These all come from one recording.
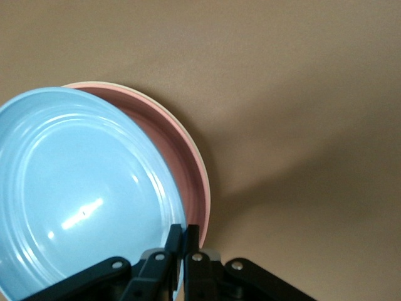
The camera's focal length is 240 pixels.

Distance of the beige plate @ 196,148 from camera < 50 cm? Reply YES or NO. YES
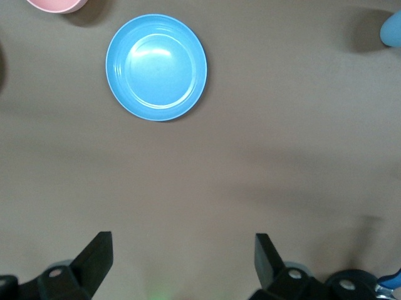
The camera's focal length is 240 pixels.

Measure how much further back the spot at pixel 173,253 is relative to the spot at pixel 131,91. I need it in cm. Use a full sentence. In this image, the spot at pixel 173,253 is behind the spot at pixel 131,91 by roughly 10.5 cm.
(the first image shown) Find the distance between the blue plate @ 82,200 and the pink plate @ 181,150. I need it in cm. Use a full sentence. A straight line from the blue plate @ 82,200 to the pink plate @ 181,150 would be 8.4 cm long.
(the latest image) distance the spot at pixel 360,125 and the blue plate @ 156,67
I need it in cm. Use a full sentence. Going straight from the spot at pixel 360,125 to the blue plate @ 156,67 covers 43.7 cm.
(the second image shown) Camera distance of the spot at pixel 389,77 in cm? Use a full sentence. The distance from the camera to the spot at pixel 389,77 comes out to 47.6 cm.
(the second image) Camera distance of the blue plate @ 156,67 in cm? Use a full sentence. The blue plate @ 156,67 sits 48.7 cm from the camera.
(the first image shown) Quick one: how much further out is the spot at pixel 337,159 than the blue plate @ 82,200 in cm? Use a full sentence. The range offset of the spot at pixel 337,159 beyond the blue plate @ 82,200 is 3.5 cm.
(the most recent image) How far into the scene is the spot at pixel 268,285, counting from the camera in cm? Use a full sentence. The camera is separated from the spot at pixel 268,285 by 11.1 cm.
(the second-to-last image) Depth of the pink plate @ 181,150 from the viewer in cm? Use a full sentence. The camera sees the pink plate @ 181,150 at a depth of 20.3 cm.
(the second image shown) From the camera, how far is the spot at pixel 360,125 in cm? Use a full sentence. The spot at pixel 360,125 lies at roughly 50.1 cm from the camera.
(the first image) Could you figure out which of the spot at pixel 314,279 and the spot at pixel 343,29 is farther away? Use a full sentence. Depth comparison of the spot at pixel 314,279 and the spot at pixel 343,29: the farther is the spot at pixel 314,279.
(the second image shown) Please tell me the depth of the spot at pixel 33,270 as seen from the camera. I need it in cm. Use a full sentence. The distance between the lens and the spot at pixel 33,270 is 63.9 cm.
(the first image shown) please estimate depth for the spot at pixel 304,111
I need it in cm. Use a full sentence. The z-distance from the camera to the spot at pixel 304,111 is 20.7 cm.
